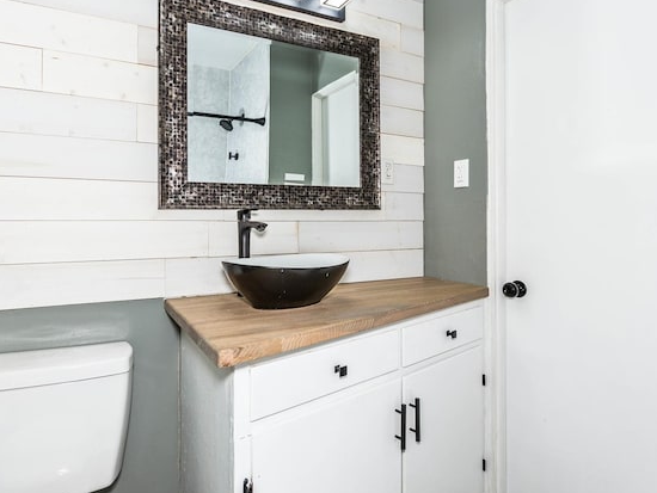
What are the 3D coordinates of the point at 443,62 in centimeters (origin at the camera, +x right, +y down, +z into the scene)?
(49, -79, 196)

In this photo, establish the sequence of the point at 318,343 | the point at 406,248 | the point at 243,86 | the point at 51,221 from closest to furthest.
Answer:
the point at 318,343, the point at 51,221, the point at 243,86, the point at 406,248

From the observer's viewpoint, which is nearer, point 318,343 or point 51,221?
point 318,343

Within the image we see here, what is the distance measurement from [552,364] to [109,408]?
1441mm

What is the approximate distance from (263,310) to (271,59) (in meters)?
0.95

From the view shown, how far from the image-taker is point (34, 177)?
4.24 feet

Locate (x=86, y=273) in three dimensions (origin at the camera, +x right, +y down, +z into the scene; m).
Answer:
(-0.74, 0.08, 1.36)

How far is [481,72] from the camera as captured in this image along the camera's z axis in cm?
176

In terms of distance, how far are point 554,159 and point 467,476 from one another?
1.18m

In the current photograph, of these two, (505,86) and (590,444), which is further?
(505,86)

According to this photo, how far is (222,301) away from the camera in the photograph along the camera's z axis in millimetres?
1450

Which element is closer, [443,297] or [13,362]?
[13,362]

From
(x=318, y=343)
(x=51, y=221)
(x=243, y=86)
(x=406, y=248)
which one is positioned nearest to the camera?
(x=318, y=343)

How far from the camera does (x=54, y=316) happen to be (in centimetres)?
132

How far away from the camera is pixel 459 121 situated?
1885 mm

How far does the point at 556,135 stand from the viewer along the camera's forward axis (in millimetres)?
1542

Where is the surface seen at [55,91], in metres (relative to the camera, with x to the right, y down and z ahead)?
(-0.80, -0.46, 1.32)

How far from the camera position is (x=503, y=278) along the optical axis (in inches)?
67.9

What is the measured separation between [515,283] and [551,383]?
37cm

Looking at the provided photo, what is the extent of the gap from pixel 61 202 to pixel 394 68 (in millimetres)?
1423

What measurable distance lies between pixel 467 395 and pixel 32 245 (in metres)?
1.52

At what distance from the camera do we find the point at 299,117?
5.64 feet

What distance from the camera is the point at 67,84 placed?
1333 mm
